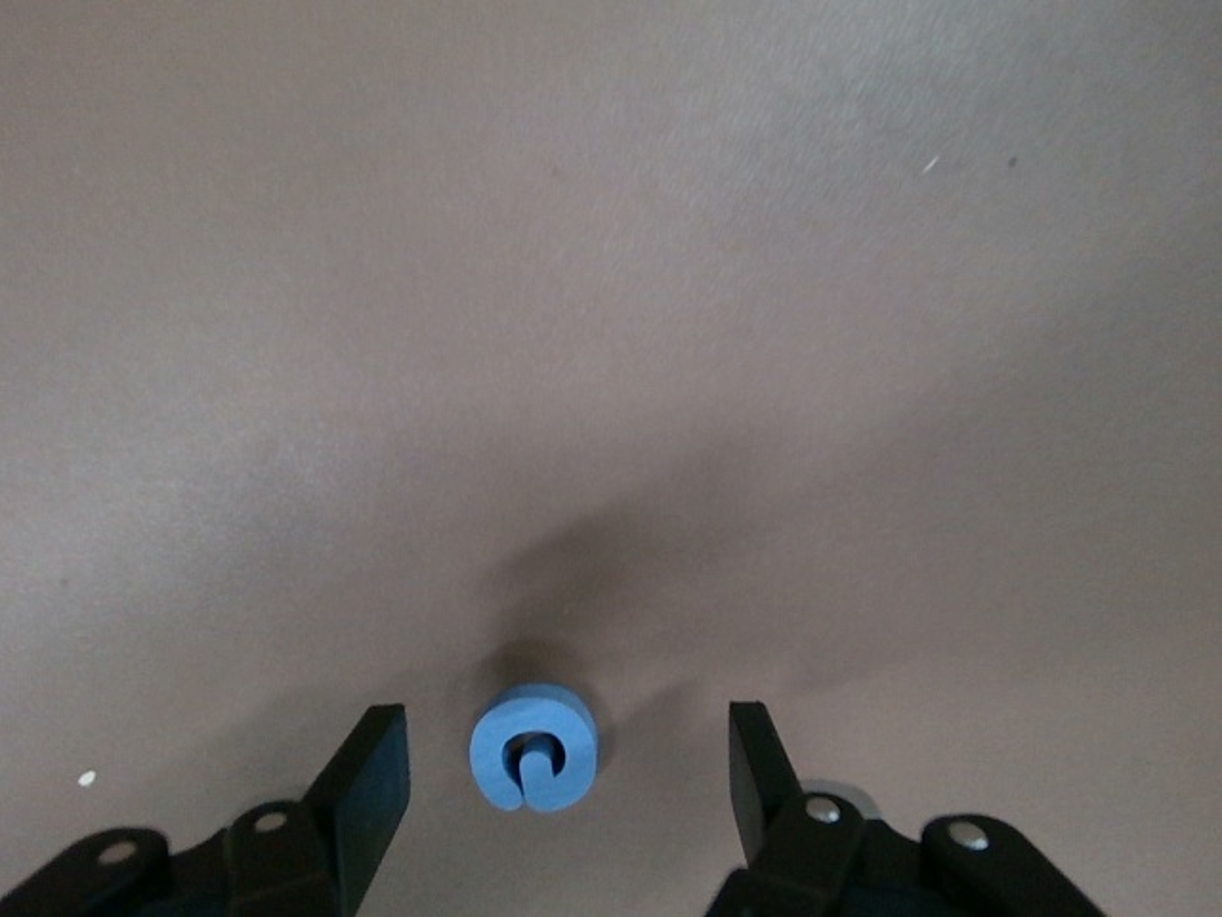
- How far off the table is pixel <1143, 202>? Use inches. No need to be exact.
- 0 inches
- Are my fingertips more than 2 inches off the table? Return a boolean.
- False
